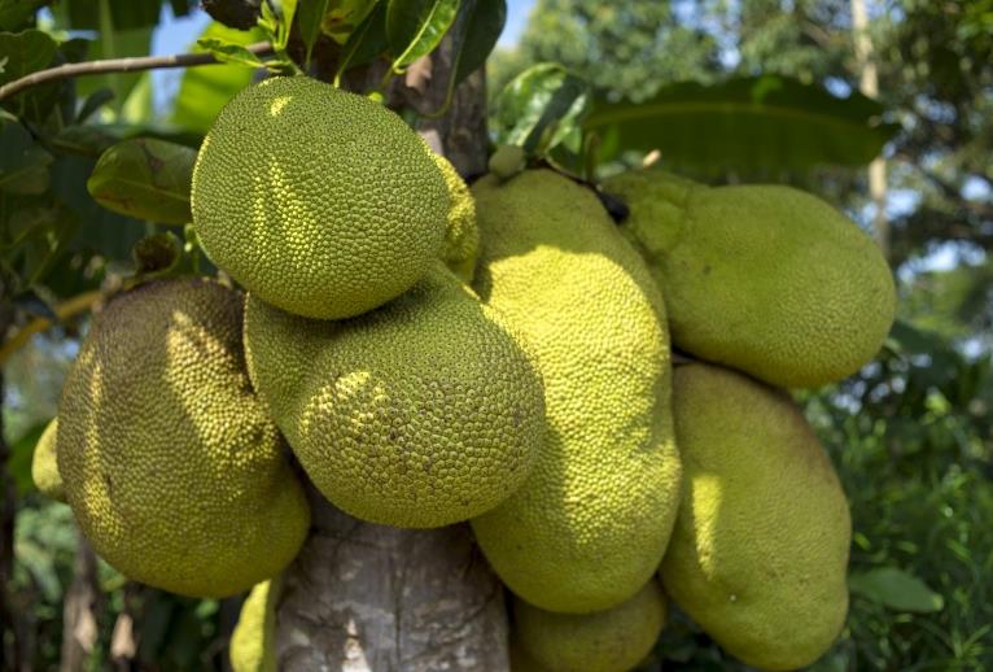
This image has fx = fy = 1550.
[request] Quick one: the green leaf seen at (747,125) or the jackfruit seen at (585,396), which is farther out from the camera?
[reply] green leaf
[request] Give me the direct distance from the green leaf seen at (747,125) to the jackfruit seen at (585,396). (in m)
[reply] 1.067
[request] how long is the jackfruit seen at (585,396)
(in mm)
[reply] 451
